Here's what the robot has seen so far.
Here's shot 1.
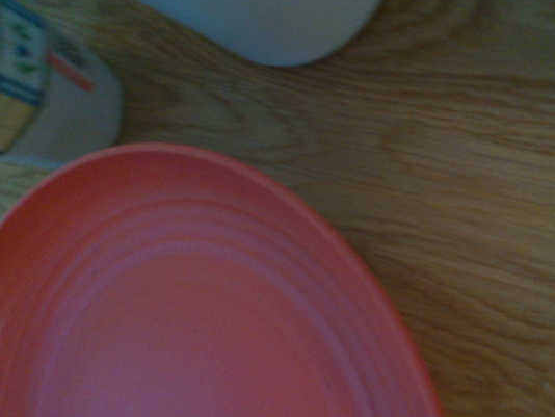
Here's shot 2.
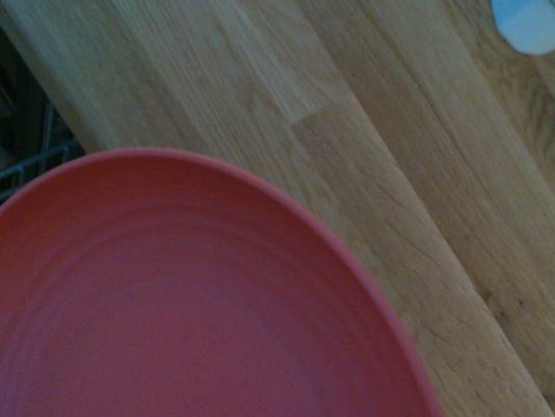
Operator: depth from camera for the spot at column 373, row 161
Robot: Approximately 375 millimetres.
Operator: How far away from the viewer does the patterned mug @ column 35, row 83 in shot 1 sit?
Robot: About 244 millimetres.
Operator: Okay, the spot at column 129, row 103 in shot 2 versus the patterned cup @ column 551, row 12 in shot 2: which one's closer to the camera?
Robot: Pretty sure it's the spot at column 129, row 103 in shot 2.
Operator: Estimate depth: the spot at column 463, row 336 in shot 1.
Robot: Roughly 219 millimetres.
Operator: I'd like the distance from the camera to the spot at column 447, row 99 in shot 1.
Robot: About 233 millimetres from the camera.
